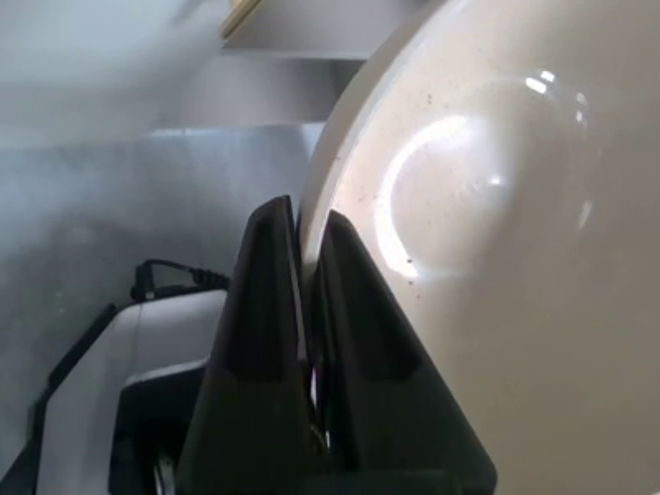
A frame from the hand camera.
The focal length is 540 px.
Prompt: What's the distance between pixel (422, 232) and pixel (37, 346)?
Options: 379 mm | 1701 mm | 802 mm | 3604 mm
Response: 802 mm

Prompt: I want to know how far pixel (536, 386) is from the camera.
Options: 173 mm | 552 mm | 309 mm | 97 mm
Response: 173 mm

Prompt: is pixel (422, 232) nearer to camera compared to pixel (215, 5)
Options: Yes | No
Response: Yes

